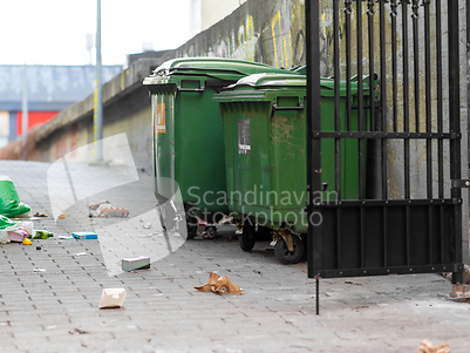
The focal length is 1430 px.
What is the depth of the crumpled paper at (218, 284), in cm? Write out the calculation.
Endpoints: (195, 286), (241, 293)
Actual size ≈ 34.5 cm
Size in the image = √((241 − 195)² + (293 − 286)²) = 47 px
Distance = focal length × actual size ÷ size in the image = 1430 × 34.5 ÷ 47 = 1049.7 cm
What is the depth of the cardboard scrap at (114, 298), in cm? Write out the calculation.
Endpoints: (100, 298), (125, 298)
Actual size ≈ 16.5 cm
Size in the image = 125 − 100 = 25 px
Distance = focal length × actual size ÷ size in the image = 1430 × 16.5 ÷ 25 = 943.8 cm
